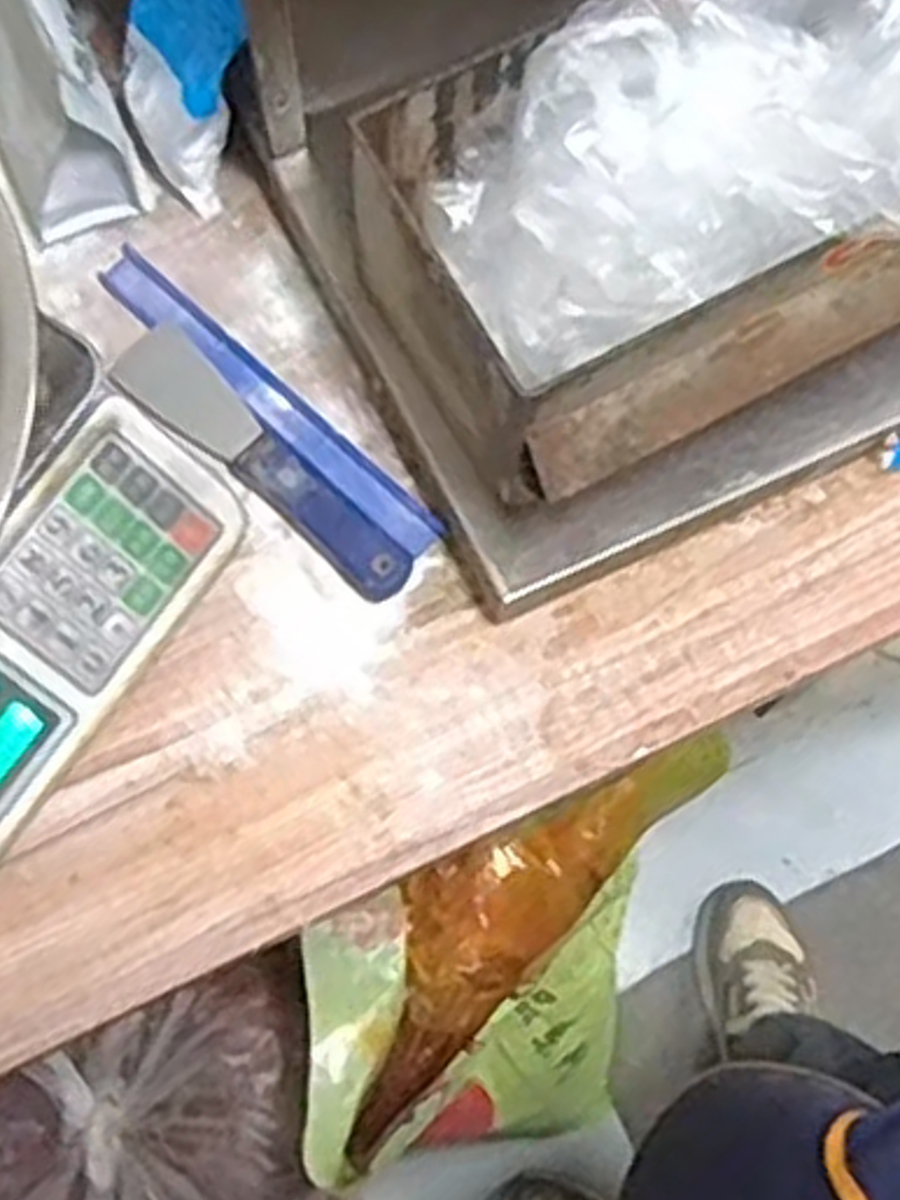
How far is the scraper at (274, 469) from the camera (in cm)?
81.0
